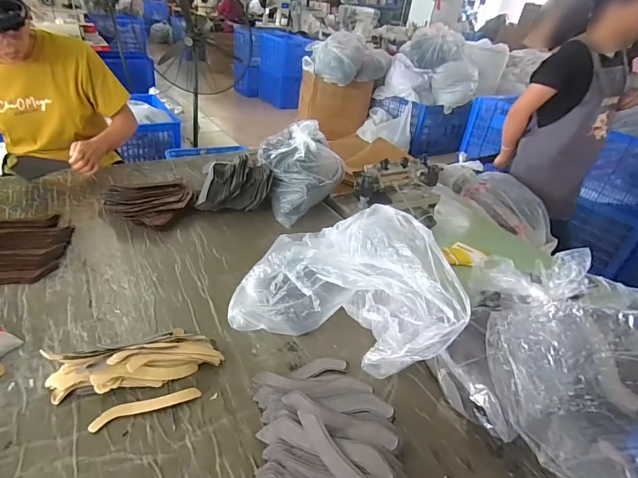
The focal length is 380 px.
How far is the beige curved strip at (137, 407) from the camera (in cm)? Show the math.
Edge pixels: (87, 426), (198, 389)
True span ≈ 16.7 cm
Apparent span = √((198 - 87)² + (426 - 389)²) = 117 px
Distance from the camera = focal length × true span / apparent span = 380 × 16.7 / 117 = 54.2 cm
